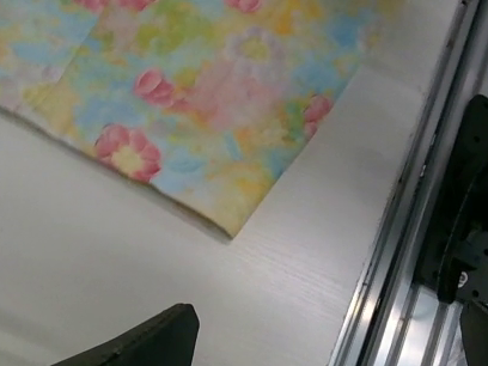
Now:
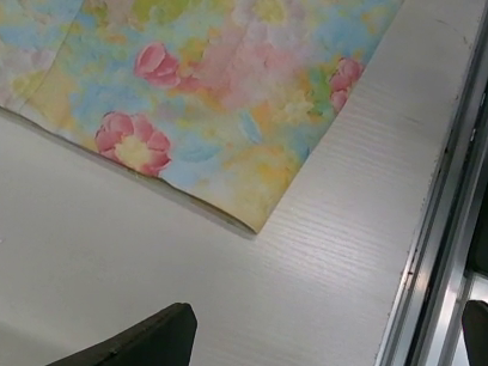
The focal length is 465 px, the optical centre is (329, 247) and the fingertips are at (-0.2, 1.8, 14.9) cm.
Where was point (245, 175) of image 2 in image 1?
[225, 187]
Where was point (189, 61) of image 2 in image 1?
[182, 87]
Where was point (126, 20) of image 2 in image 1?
[128, 48]
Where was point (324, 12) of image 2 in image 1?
[302, 56]
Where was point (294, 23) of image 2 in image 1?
[275, 62]
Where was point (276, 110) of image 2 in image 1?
[256, 134]
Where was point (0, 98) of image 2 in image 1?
[11, 104]
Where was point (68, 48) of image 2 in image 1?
[75, 67]
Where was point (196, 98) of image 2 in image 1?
[187, 118]
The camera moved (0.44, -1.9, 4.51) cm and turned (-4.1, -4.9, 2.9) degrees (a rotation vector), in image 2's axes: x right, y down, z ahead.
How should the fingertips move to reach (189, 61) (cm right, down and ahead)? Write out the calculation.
Same point in image 1: (182, 87)
Lens distortion: small
Without the rotation = (182, 87) rotated by (4.1, 4.9, -2.9) degrees = (213, 60)
Shift in x = 213 − 189 = 24 px
Pixels from centre = 213 − 329 = -116 px
Depth = (focal length × move right − pixels from centre × move ahead) ÷ shift = (465 × 0.44 − (-116) × 4.51) ÷ 24 = (204.6 − (-523.16)) ÷ 24 = 727.76 ÷ 24 = 30.3 cm
Right of the camera = (x − centre x) × depth ÷ focal length = (189 − 329) × 30.3 ÷ 465 = -9.1 cm
Down from the camera = (y − centre y) × depth ÷ focal length = (61 − 247) × 30.3 ÷ 465 = -12.1 cm
Offset = (right, down, depth) − fingertips = (-9.1, -12.1, 30.3) − (-0.2, 1.8, 14.9) = (-8.9, -13.9, 15.4) cm
Between the fingers? no
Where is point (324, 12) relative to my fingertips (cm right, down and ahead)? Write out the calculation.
Same point in image 1: (302, 56)
Lens distortion: small
Without the rotation = (302, 56) rotated by (4.1, 4.9, -2.9) degrees = (331, 17)
Shift in x = 331 − 324 = 7 px, too small to triangulate
Depth by eye ≈ 32.4 cm
Right of the camera = (x − centre x) × depth ÷ focal length = (324 − 329) × 32.4 ÷ 465 = -0.3 cm
Down from the camera = (y − centre y) × depth ÷ focal length = (12 − 247) × 32.4 ÷ 465 = -16.4 cm
Offset = (right, down, depth) − fingertips = (-0.3, -16.4, 32.4) − (-0.2, 1.8, 14.9) = (-0.1, -18.2, 17.5) cm
Between the fingers? no
